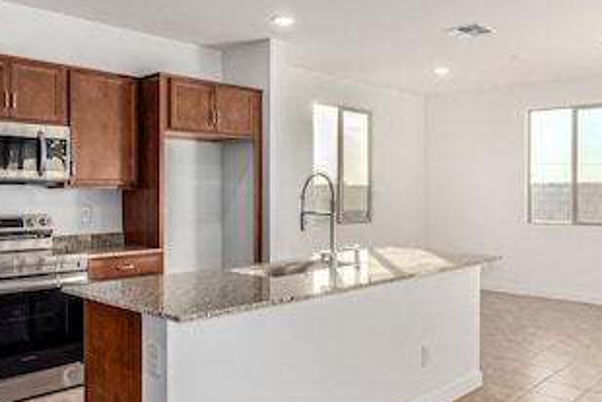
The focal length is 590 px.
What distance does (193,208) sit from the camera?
5.49 metres

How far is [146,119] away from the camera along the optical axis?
15.9 feet

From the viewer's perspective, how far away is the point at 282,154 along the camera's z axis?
20.5 feet

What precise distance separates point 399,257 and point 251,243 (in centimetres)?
184

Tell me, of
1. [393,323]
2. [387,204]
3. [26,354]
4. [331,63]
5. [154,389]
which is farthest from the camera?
[387,204]

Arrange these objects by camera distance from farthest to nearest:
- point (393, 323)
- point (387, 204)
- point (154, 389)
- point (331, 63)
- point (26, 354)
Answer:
1. point (387, 204)
2. point (331, 63)
3. point (26, 354)
4. point (393, 323)
5. point (154, 389)

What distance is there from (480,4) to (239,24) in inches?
75.5

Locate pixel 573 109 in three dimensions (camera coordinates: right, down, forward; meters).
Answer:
(3.32, -1.11, 6.98)

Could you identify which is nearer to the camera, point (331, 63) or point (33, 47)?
point (33, 47)

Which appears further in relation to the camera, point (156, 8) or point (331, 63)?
point (331, 63)

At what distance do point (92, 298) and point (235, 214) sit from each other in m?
3.07

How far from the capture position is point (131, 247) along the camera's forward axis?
4.83 meters

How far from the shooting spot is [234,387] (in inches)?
97.4

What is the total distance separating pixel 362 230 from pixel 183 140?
293cm

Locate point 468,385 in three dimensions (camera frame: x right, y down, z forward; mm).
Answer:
(1127, 1229, 3912)

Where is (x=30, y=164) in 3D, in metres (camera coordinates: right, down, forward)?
(-1.87, -0.26, 4.19)

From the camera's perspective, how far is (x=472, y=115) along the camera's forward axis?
25.9 ft

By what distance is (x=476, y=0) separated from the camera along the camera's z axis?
412 cm

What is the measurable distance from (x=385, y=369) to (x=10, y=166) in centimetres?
283

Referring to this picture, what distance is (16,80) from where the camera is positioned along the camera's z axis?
4124mm

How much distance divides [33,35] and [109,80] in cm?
62

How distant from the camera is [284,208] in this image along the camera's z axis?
621cm

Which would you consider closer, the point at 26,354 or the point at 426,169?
the point at 26,354
